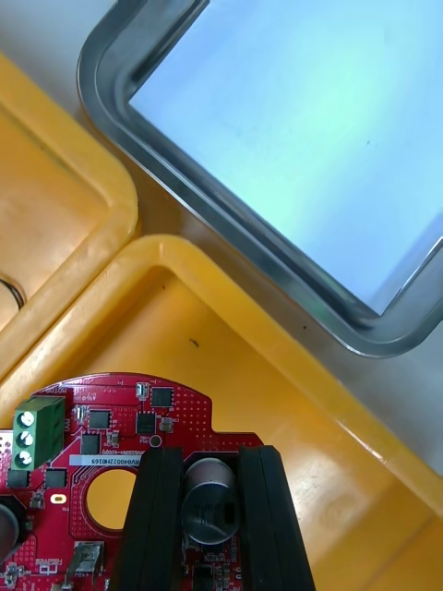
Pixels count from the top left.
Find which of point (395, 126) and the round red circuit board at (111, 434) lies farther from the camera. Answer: point (395, 126)
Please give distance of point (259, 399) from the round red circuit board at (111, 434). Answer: 15.4 centimeters
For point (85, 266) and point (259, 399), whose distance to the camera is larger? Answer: point (259, 399)
